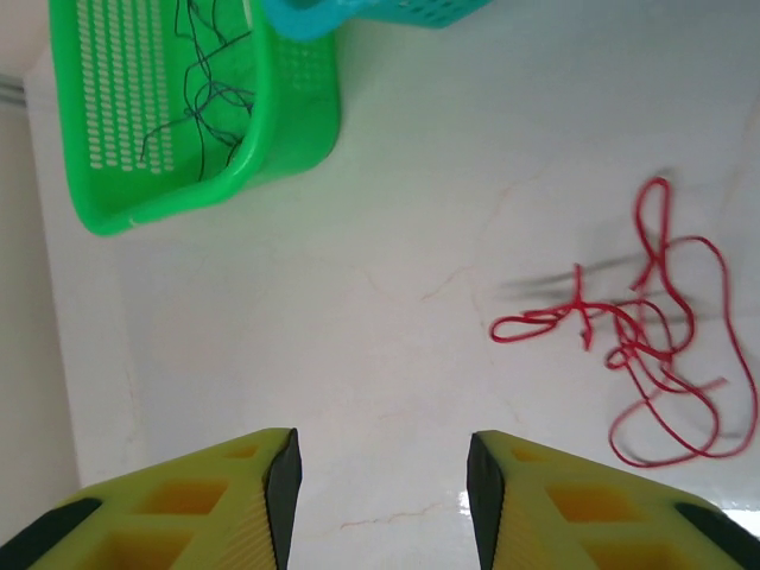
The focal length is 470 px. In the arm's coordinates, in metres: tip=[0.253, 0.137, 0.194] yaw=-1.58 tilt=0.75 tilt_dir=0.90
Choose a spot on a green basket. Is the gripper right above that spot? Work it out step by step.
Green basket: pixel (146, 163)
Where the gripper would land: (592, 342)
Gap right in the picture: about -0.372 m
Gap up in the picture: about 0.134 m
Picture right, in the arm's axes = (cos(yaw), sin(yaw)) = (cos(-1.58), sin(-1.58)) = (-0.009, -1.000)
Picture up, in the arm's axes = (-sin(yaw), cos(yaw)) = (1.000, -0.009)
Move = gap right * picture right + gap up * picture up = -0.372 * (-0.009, -1.000) + 0.134 * (1.000, -0.009) = (0.137, 0.371) m
Target = tip + move = (0.253, 0.137) + (0.137, 0.371) = (0.390, 0.508) m
Distance to move = sqrt(0.137^2 + 0.371^2) = 0.395 m
Lined up (within 0.02 m)? 0.395 >= 0.02, so no
